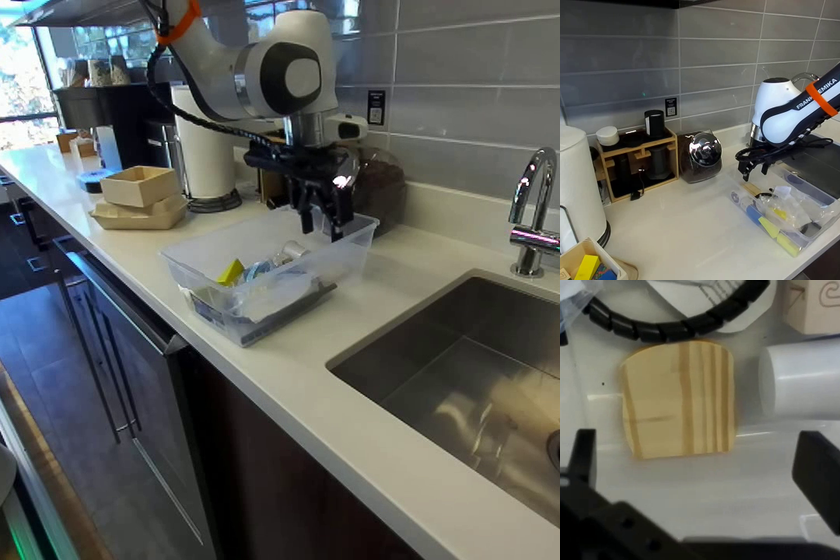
the white cup near <822, 378> depth (from camera) (metres): 0.21
viewer distance to the spot at pixel <698, 530> (metres): 0.30
depth to the spot at pixel <792, 372> (metres): 0.21
more remote of the spot at pixel <821, 503> and the spot at pixel <718, 486>: spot at pixel <718, 486>
